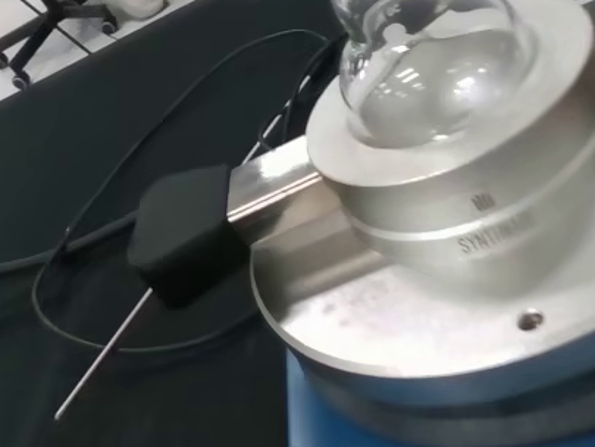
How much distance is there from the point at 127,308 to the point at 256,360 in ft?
0.338

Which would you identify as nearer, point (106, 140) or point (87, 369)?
point (87, 369)

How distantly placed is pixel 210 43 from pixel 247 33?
3.5 centimetres

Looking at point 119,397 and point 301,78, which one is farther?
point 301,78

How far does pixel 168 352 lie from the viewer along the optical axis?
40.8cm

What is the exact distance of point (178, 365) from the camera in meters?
0.398

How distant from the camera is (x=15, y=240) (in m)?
0.573

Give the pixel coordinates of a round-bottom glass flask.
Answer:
(423, 46)

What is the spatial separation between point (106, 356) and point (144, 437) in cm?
6.1

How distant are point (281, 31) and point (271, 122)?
0.116 m

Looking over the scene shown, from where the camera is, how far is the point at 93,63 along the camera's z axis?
74.8 centimetres

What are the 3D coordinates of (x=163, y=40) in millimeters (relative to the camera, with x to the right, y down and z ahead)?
(-106, -145, 707)

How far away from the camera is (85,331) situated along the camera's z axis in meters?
0.454

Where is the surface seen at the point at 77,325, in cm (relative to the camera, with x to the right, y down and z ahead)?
(-11.2, 5.2, 46.2)

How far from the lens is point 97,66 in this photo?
73.5 cm

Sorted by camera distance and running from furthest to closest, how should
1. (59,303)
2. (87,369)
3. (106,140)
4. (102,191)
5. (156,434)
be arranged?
(106,140)
(102,191)
(59,303)
(87,369)
(156,434)

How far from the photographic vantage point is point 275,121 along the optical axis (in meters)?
0.516

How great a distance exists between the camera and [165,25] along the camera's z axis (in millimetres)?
731
